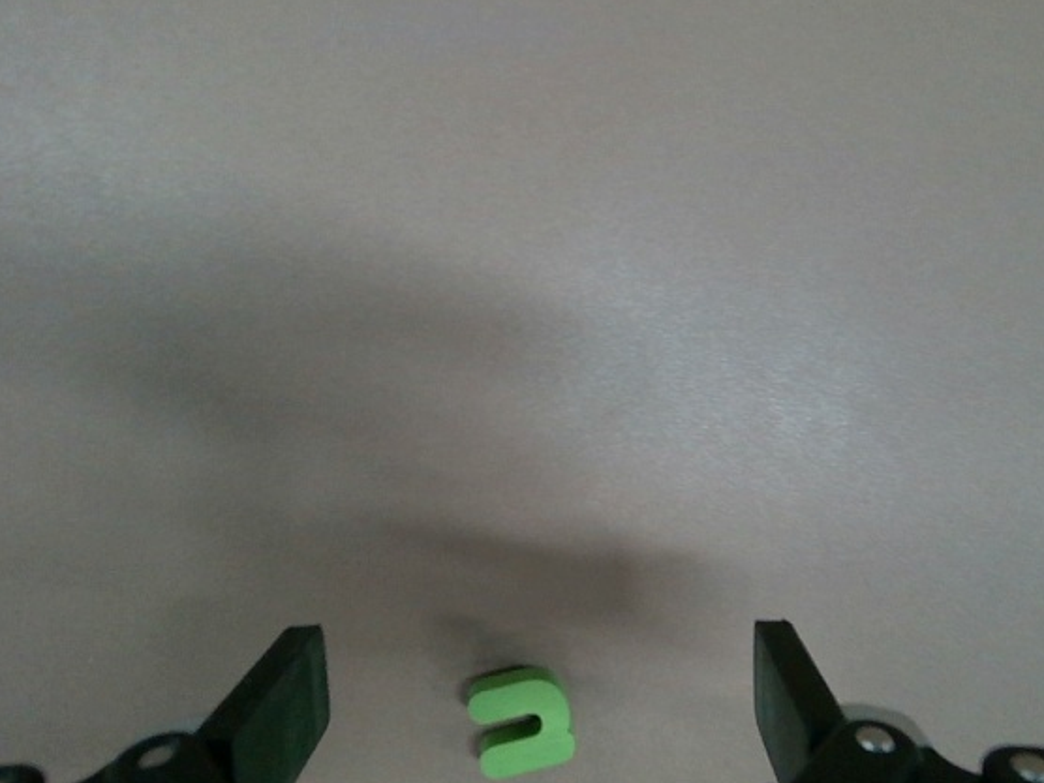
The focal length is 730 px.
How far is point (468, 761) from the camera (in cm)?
18.6
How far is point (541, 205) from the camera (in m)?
0.183
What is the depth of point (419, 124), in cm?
17.9
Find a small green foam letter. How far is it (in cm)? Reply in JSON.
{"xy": [524, 697], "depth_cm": 18.0}
